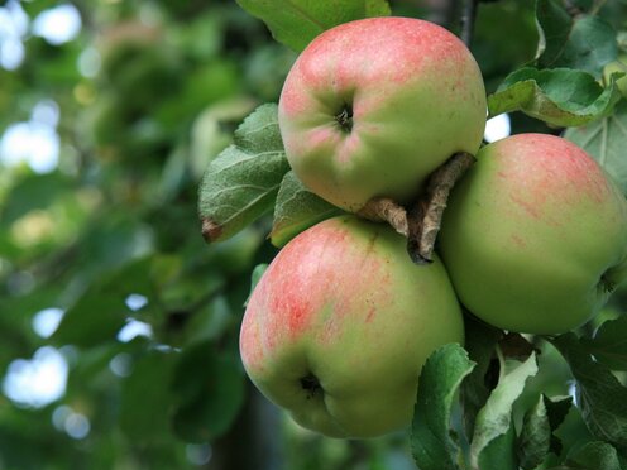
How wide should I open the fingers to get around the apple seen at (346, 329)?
73 millimeters wide.
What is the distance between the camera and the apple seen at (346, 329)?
I'd say 500 millimeters.
